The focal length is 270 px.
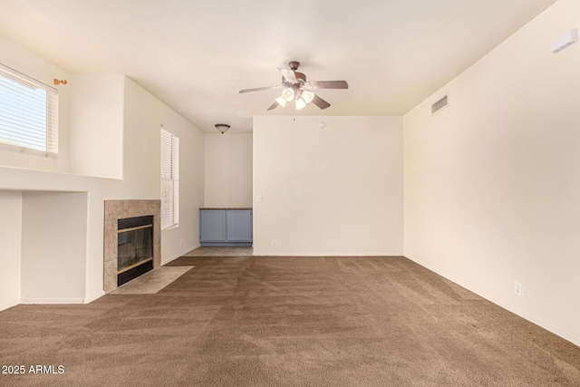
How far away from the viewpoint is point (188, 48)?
298 centimetres

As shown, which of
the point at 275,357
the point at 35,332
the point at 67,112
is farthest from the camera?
the point at 67,112

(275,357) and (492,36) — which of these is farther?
(492,36)

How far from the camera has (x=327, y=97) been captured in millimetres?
4457

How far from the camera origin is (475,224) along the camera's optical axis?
334 cm

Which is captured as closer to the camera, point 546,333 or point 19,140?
point 546,333

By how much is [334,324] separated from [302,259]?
8.89 ft

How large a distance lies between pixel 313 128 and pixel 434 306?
3.84 metres

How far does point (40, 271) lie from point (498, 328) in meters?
4.71

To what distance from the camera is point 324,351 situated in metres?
2.05

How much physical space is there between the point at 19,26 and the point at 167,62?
131cm

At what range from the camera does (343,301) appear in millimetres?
3074

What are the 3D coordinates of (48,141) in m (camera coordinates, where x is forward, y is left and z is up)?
(3.33, 2.98, 0.64)

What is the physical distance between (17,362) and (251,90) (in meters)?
3.13

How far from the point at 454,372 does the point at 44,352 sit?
2960 mm

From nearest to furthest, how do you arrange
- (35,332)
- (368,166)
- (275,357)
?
(275,357) < (35,332) < (368,166)

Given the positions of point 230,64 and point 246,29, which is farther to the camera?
point 230,64

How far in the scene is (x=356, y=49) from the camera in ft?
9.89

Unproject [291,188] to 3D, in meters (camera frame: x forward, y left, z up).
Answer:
(5.52, -0.03, 0.09)

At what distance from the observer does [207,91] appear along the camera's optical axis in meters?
4.19

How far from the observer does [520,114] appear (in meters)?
2.67

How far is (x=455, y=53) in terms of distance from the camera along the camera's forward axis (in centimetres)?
311

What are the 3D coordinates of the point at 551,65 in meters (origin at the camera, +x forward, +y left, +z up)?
(2.36, -2.29, 1.12)
